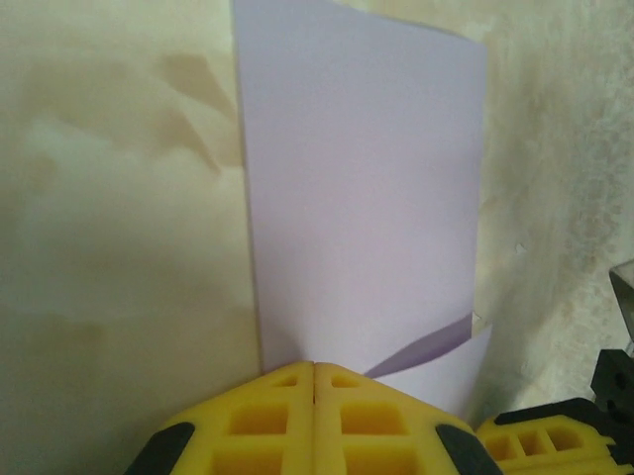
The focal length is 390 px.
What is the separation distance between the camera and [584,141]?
250 mm

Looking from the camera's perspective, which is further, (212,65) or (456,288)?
(456,288)

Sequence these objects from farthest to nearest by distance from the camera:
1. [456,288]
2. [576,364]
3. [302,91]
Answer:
1. [576,364]
2. [456,288]
3. [302,91]

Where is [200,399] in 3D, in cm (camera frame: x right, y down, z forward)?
(-2.2, 3.1, 7.7)

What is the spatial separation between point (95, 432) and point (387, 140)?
0.094 metres

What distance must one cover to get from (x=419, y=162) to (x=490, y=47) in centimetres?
6.4

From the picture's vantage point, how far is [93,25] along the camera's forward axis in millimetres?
57

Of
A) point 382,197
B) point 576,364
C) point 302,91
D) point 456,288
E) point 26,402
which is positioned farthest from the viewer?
point 576,364

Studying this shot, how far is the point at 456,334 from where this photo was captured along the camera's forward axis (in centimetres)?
15.2

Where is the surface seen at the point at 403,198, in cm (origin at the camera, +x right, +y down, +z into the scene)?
(2.8, -1.3, 11.6)

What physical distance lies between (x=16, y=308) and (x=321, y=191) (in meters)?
0.062

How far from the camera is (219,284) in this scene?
77 mm

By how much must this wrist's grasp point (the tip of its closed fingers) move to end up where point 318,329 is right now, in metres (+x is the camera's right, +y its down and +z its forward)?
(0.001, -0.012, 0.004)

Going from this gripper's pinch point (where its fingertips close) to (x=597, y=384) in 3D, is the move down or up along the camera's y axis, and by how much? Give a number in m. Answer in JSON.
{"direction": "down", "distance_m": 0.032}

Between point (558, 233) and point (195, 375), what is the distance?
0.235 metres

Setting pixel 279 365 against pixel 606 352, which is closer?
pixel 279 365

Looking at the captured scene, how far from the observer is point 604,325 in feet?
1.245

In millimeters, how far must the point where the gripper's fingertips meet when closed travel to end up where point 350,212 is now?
43

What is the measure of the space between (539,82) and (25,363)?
0.218m

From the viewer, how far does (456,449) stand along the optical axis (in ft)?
0.189

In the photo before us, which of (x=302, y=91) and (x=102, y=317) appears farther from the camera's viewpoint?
(x=302, y=91)

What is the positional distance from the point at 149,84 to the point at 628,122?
1.400ft

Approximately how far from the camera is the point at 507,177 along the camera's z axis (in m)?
0.169

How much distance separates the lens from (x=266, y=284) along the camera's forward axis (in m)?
0.085

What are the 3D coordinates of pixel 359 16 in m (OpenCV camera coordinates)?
(0.012, -0.055, 0.095)

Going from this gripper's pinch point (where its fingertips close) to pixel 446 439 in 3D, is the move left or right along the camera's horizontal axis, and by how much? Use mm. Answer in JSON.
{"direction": "right", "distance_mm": 20}

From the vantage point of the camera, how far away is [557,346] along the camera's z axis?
10.29 inches
